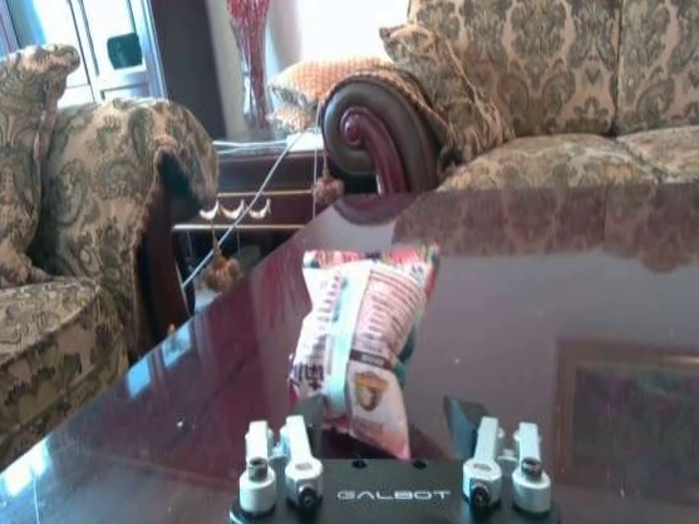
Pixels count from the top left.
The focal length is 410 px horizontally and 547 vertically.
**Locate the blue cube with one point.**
This image doesn't seem to have a blue cube in it.

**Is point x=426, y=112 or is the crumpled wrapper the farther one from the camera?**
point x=426, y=112

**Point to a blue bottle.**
I don't see the blue bottle anywhere in the frame.

